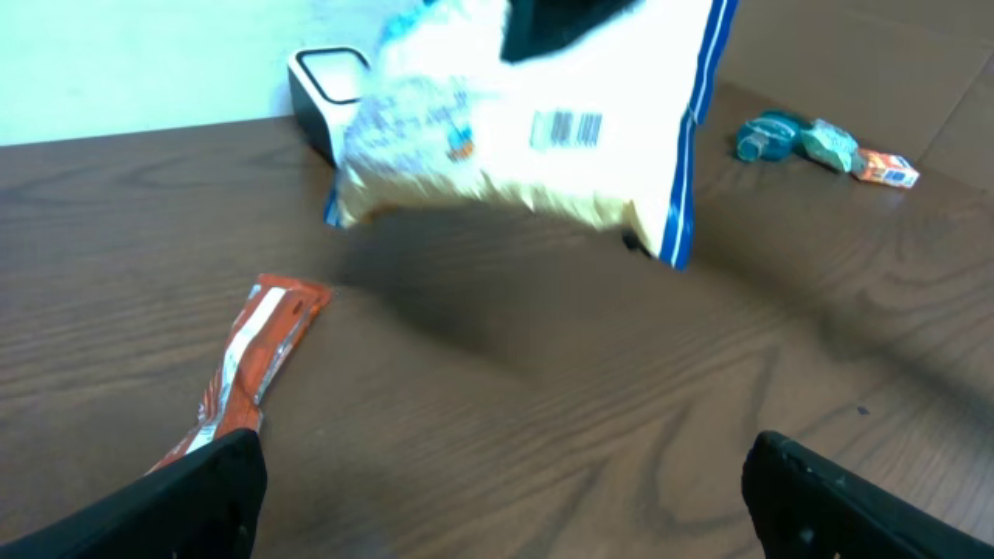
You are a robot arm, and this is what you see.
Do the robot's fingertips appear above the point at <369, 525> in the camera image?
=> Yes.
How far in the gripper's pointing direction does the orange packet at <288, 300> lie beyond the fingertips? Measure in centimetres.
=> 24.4 cm.
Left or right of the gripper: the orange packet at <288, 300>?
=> Pretty sure it's left.
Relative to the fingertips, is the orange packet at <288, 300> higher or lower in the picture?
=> The orange packet at <288, 300> is higher in the picture.
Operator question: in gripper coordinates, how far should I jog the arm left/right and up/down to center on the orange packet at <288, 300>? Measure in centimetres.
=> Go 15.1 cm to the left and 9.8 cm down.
